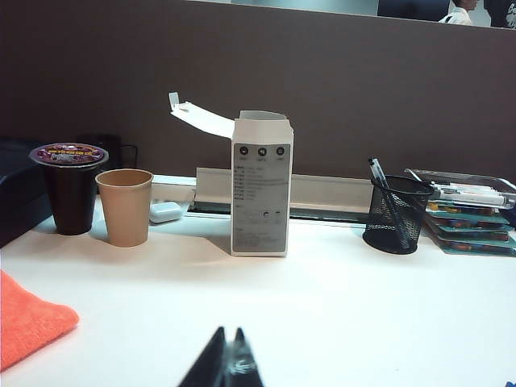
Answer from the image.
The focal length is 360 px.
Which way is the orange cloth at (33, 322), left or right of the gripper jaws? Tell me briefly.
I'd say left.

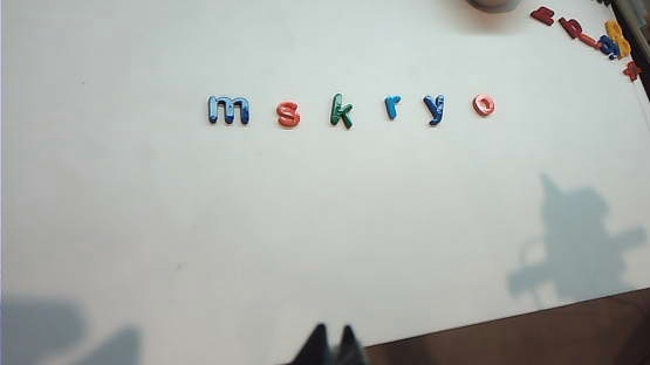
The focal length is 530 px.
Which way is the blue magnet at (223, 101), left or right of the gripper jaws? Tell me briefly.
I'd say left.

